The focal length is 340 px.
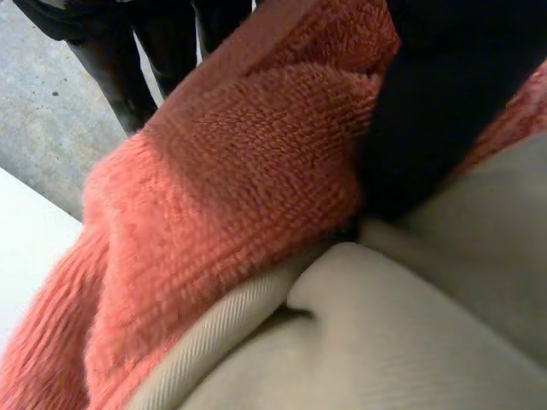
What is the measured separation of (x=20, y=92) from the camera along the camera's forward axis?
1.446ft

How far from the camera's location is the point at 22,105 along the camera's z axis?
1.452 feet

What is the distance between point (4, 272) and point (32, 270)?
0.029 meters

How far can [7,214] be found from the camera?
1.378 ft

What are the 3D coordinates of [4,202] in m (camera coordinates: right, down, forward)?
(-0.345, -0.008, 0.426)

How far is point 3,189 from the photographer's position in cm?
43.1

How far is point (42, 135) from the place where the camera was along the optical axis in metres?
0.447

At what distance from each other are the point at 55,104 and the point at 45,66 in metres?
0.051

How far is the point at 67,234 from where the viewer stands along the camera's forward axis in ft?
1.444

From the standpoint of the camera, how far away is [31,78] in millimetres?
440

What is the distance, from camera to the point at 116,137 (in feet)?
1.478

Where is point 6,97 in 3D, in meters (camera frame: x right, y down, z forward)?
(-0.355, -0.146, 0.441)

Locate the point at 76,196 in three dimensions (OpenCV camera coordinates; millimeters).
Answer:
(-270, -15, 455)

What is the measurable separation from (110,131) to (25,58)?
0.143m

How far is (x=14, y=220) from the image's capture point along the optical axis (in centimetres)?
42.0
